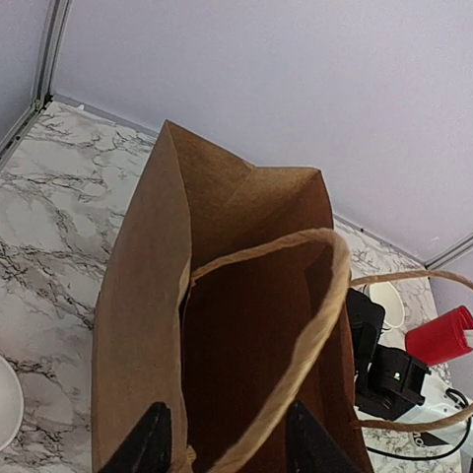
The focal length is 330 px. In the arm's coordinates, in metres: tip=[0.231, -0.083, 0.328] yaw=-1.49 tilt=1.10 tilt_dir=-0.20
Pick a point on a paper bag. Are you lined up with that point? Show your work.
Paper bag: pixel (158, 339)
Where the gripper would land if lowered vertically: (97, 426)
Gap right in the image ≈ -0.009 m, after correcting for the viewing angle (in raw pixels, the point is right of the landing spot)
Gap up in the image ≈ 0.038 m
Image right, in the arm's axes = (cos(yaw), sin(yaw)) = (cos(-1.49), sin(-1.49)) = (0.081, -0.997)
Image up, in the arm's axes = (-sin(yaw), cos(yaw)) = (0.997, 0.081)
Move = gap right × image right + gap up × image up = -0.009 × (0.081, -0.997) + 0.038 × (0.997, 0.081) = (0.037, 0.012) m
New position = tip + move = (0.231, -0.083) + (0.037, 0.012) = (0.268, -0.071) m
Distance to move = √(0.037² + 0.012²) = 0.039 m
Lined up (within 0.02 m)? 0.039 ≥ 0.02, so no
